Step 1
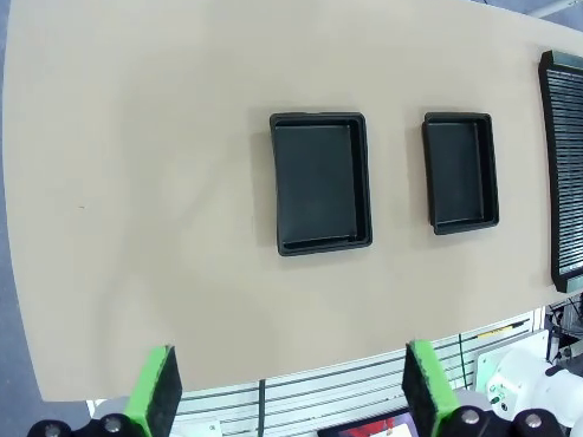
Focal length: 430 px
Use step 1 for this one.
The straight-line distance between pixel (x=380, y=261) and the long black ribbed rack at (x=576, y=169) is 488 millimeters.
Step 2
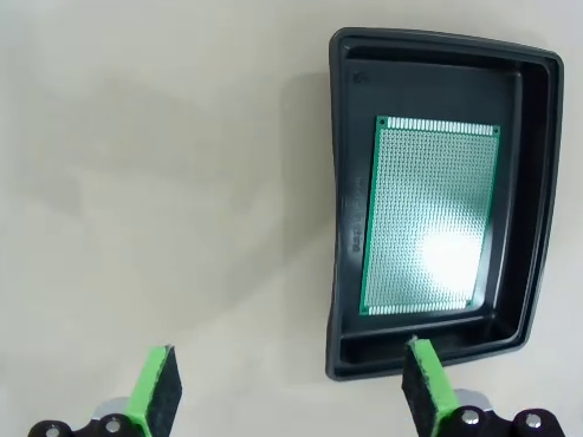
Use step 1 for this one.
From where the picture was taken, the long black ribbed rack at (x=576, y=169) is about 732 millimeters away.
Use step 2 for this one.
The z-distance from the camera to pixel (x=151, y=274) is 235 millimeters.
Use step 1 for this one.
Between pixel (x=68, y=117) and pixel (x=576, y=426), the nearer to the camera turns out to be pixel (x=68, y=117).
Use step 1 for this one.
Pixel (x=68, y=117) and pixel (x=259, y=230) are 306 millimeters apart.
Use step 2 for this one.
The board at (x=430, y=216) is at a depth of 245 millimeters.
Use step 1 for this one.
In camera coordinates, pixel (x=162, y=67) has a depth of 532 millimeters.
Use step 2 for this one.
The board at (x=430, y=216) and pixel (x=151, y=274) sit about 166 millimeters from each other.
